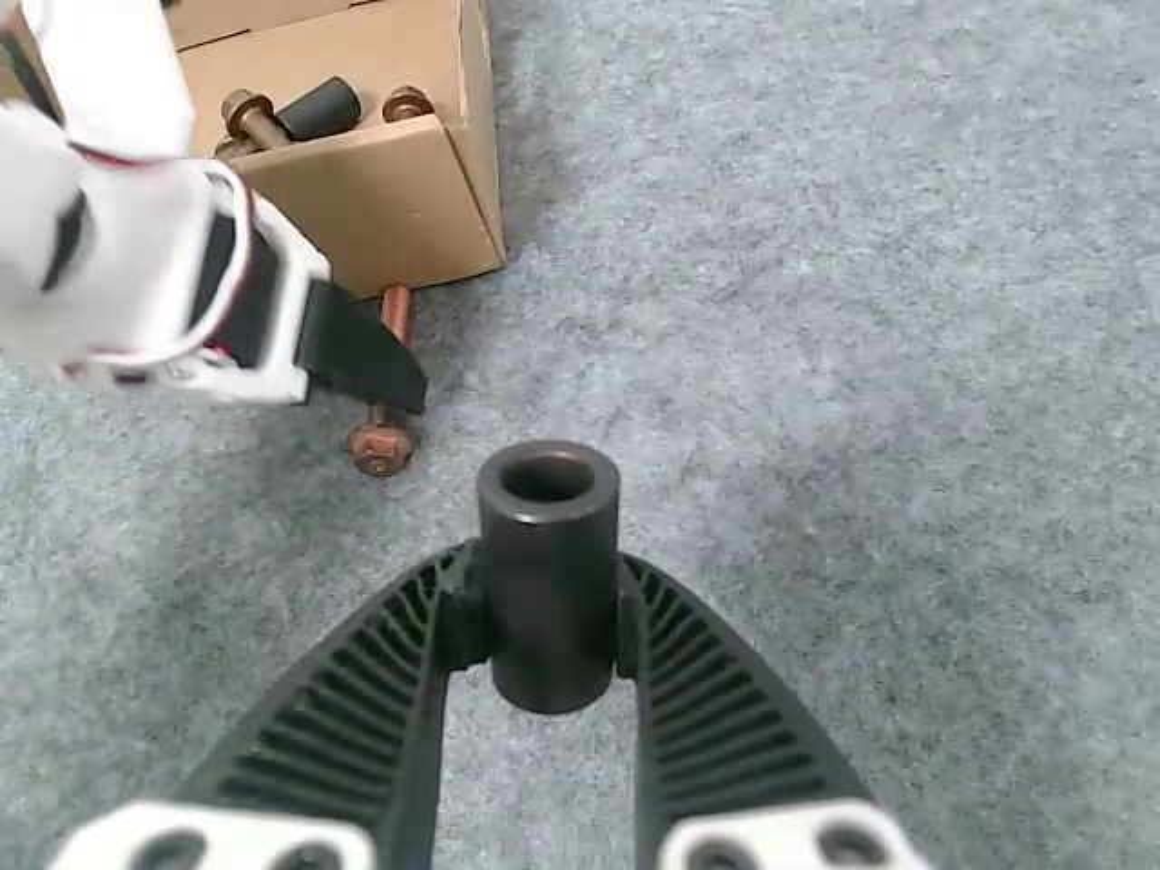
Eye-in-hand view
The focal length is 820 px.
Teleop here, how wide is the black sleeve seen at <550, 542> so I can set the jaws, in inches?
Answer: 0.8 inches
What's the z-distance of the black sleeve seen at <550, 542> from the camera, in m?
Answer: 0.111 metres
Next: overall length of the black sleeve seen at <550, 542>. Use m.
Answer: 0.043 metres
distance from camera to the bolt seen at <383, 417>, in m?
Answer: 0.262 metres
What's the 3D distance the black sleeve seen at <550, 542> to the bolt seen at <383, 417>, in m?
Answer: 0.165 metres
